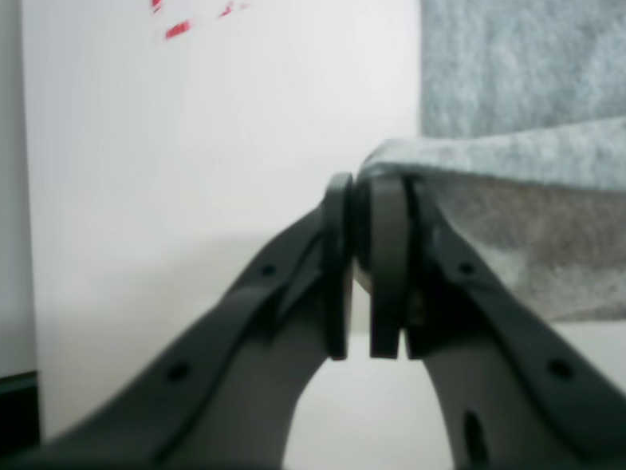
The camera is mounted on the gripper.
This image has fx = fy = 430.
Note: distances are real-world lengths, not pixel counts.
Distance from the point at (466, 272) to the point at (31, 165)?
401 mm
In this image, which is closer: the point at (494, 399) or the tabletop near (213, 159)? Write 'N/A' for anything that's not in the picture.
the point at (494, 399)
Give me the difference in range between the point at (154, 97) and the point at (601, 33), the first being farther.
136 mm
